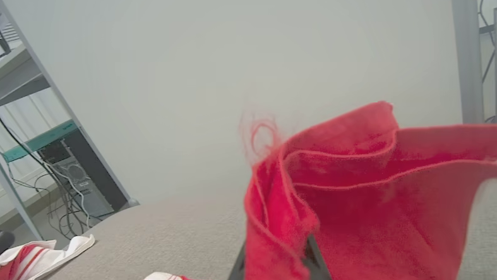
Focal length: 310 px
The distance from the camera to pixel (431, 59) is 51.1 centimetres.
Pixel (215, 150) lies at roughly 81.1 centimetres from the camera.
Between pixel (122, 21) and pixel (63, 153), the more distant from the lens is pixel (63, 153).
